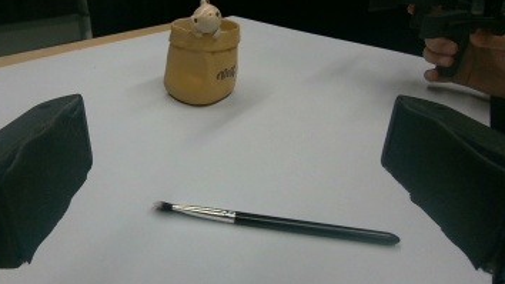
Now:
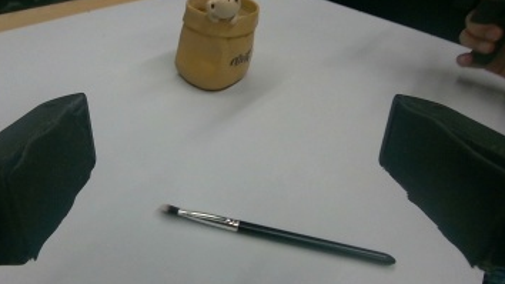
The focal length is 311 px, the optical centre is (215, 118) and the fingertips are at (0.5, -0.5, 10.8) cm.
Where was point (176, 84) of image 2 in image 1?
[166, 102]
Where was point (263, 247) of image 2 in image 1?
[262, 235]
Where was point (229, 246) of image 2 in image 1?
[227, 237]
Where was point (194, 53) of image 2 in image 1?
[182, 69]
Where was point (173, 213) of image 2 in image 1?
[167, 209]
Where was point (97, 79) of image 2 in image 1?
[89, 100]
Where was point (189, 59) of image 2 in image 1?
[176, 76]
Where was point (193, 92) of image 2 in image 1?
[183, 107]
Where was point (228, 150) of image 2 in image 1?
[221, 153]
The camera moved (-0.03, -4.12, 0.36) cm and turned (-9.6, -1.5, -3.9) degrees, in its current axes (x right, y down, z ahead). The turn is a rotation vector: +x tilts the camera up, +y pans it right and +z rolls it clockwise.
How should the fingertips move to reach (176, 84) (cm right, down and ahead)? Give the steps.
Match in image 1: (166, 102)
Lens distortion: small
Corrected for the turn = (166, 102) rotated by (9.6, 1.5, 3.9) degrees = (176, 46)
Parallax in y = 46 - 84 = -38 px
Pixels from centre = 46 - 118 = -72 px
Depth = (focal length * move down - pixels from centre * move ahead) / parallax = (311 * (-4.12) - (-72) * 0.36) / (-38) = (-1281.32 - (-25.92)) / (-38) = -1255.4 / (-38) = 33.0 cm
Right of the camera = (x - centre x) * depth / focal length = (176 - 215) * 33.0 / 311 = -4.1 cm
Down from the camera = (y - centre y) * depth / focal length = (84 - 118) * 33.0 / 311 = -3.6 cm
From the fingertips = (right, down, depth) - fingertips = (-4.1, -3.6, 33.0) - (0.5, -0.5, 10.8) = (-4.6, -3.1, 22.2) cm
If I closed now, would that point be between the fingertips? no
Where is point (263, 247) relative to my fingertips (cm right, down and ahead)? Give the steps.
Match in image 1: (262, 235)
Lens distortion: small
Corrected for the turn = (262, 235) rotated by (9.6, 1.5, 3.9) degrees = (262, 182)
Parallax in y = 182 - 247 = -65 px
Pixels from centre = 182 - 118 = 64 px
Depth = (focal length * move down - pixels from centre * move ahead) / parallax = (311 * (-4.12) - 64 * 0.36) / (-65) = (-1281.32 - 23.04) / (-65) = -1304.36 / (-65) = 20.1 cm
Right of the camera = (x - centre x) * depth / focal length = (263 - 215) * 20.1 / 311 = 3.1 cm
Down from the camera = (y - centre y) * depth / focal length = (247 - 118) * 20.1 / 311 = 8.3 cm
From the fingertips = (right, down, depth) - fingertips = (3.1, 8.3, 20.1) - (0.5, -0.5, 10.8) = (2.6, 8.8, 9.3) cm
If I closed now, would that point be between the fingertips? no
